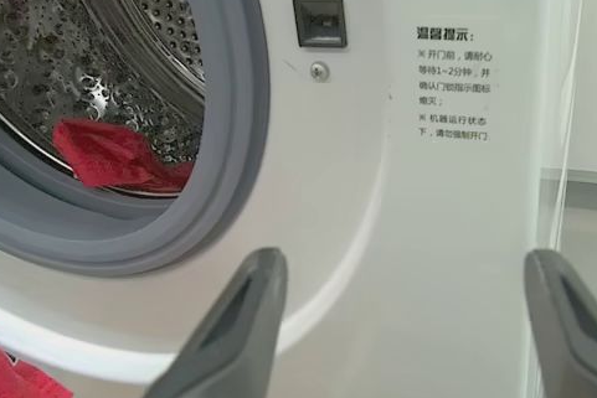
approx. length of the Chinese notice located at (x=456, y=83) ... 5 cm
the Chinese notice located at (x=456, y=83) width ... 3 cm
